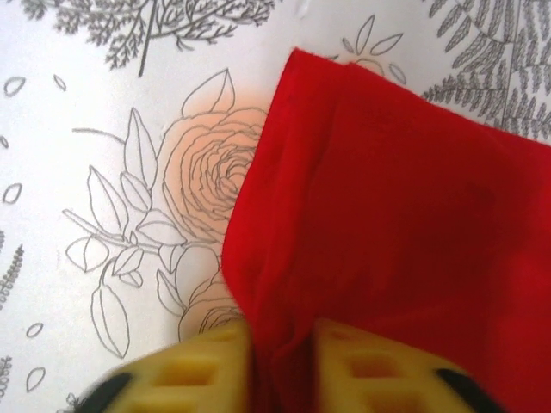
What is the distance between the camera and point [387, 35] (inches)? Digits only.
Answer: 3.5
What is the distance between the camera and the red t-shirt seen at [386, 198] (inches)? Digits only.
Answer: 3.6
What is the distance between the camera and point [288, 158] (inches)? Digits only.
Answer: 3.3
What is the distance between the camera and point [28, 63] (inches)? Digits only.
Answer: 3.0
